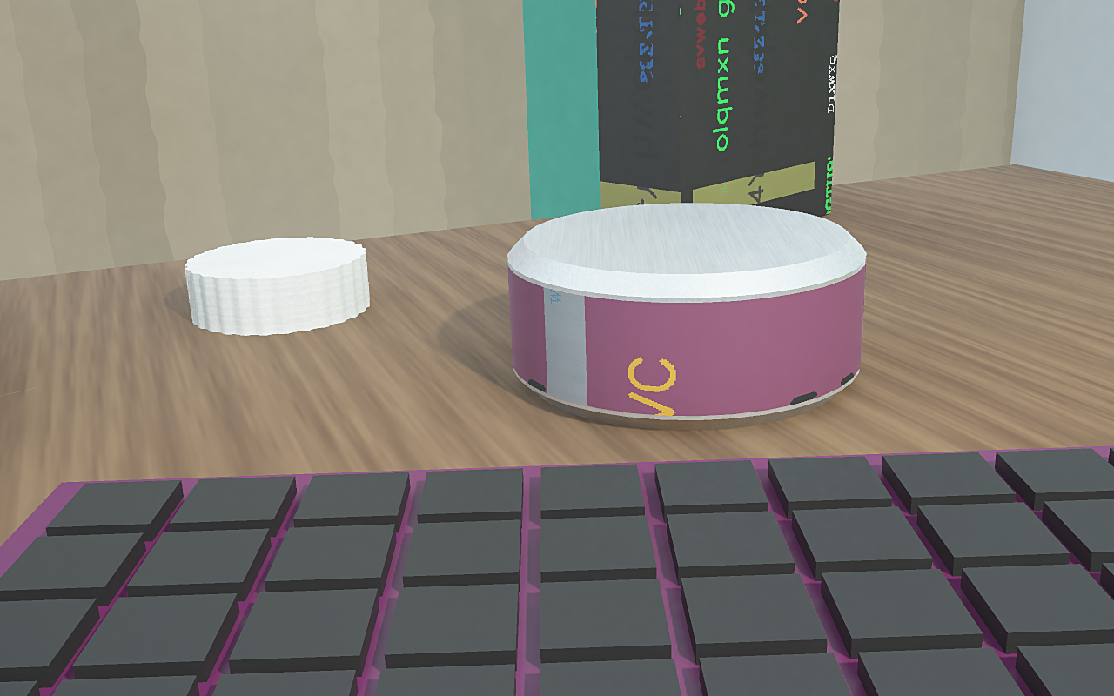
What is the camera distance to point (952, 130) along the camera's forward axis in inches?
156.80

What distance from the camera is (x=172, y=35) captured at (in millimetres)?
3272

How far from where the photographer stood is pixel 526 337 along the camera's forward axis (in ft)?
0.856

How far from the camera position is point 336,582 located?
0.516 ft

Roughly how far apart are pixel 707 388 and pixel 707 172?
17.3cm

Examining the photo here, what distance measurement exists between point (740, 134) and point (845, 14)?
361.5 centimetres

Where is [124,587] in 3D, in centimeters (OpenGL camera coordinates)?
(-6.2, -3.4, -16.3)

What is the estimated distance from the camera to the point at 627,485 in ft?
0.600

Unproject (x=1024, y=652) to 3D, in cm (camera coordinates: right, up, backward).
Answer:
(5.5, -3.6, -13.5)

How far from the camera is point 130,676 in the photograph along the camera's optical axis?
0.458 ft

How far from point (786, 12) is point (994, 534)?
289 mm

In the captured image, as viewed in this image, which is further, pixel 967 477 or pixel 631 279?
pixel 631 279

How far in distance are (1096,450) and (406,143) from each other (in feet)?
11.281

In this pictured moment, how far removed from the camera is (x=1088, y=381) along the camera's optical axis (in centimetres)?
26.9

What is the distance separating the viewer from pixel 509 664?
0.458 ft

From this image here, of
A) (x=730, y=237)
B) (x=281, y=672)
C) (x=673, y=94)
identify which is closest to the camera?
(x=281, y=672)

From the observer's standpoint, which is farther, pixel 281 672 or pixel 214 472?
pixel 214 472

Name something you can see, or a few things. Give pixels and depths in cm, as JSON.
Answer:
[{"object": "can", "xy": [687, 314], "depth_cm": 23.6}]
